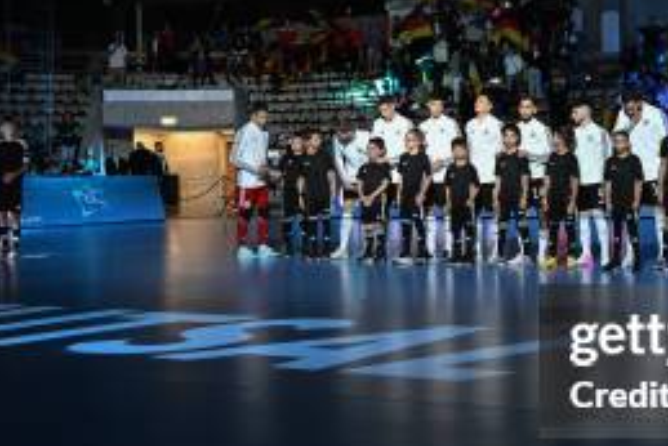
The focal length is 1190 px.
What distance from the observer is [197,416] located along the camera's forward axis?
17.6 feet

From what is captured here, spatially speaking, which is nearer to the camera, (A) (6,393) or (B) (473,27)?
(A) (6,393)

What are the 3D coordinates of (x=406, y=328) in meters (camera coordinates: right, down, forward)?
(0.51, 0.73, 8.25)

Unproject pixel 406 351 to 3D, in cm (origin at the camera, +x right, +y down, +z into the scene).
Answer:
(44, 78, 716)

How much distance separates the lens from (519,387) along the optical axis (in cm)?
586

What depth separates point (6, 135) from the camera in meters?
15.6

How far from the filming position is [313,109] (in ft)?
105

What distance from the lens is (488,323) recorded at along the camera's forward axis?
8409 mm

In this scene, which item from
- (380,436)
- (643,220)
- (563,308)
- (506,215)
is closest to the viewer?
(380,436)

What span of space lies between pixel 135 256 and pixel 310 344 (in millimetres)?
9260

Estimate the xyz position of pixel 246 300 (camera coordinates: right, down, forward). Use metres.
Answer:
(-0.77, 0.68, 10.55)

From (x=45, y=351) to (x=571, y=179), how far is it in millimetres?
7708

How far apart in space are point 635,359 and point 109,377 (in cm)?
280

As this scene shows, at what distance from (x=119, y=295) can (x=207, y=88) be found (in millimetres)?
20761

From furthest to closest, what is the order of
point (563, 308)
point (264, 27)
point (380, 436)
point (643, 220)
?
1. point (264, 27)
2. point (643, 220)
3. point (563, 308)
4. point (380, 436)

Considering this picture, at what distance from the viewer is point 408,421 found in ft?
16.8

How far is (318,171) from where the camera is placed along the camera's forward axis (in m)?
16.3

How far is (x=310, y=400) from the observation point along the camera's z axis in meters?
5.66

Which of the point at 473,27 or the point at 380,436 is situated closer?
the point at 380,436

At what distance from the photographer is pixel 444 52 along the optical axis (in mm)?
28437

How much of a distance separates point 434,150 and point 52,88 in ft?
57.8

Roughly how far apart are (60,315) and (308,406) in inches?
182

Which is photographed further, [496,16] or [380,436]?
[496,16]
